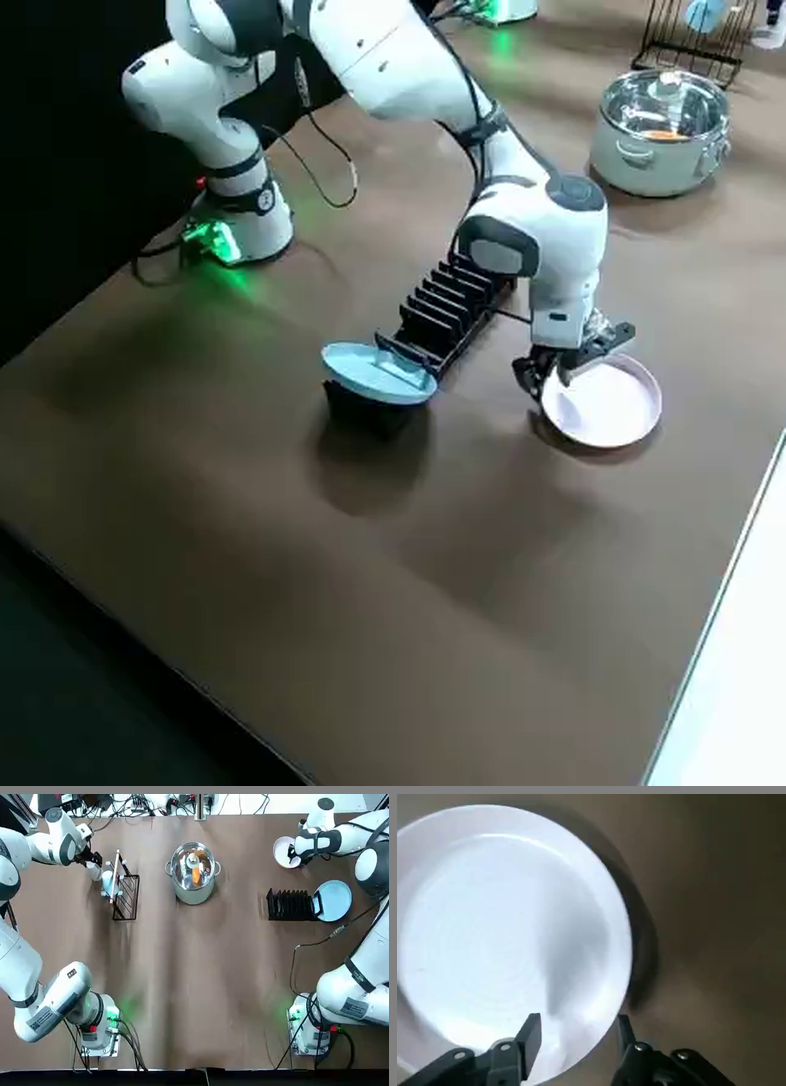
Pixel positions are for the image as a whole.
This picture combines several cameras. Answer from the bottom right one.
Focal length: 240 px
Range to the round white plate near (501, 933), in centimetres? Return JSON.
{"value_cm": 16.2}

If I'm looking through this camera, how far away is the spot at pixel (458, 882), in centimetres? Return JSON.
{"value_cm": 16.1}

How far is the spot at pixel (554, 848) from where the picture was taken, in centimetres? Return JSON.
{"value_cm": 15.7}

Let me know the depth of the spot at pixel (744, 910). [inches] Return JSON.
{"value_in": 6.4}

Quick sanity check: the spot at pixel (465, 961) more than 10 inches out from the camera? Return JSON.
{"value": false}

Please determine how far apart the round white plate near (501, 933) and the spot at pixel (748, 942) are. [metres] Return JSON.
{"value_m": 0.173}

